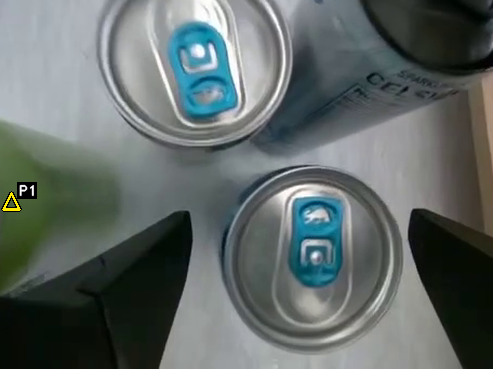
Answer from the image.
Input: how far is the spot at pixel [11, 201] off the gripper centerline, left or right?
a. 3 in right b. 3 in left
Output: b.
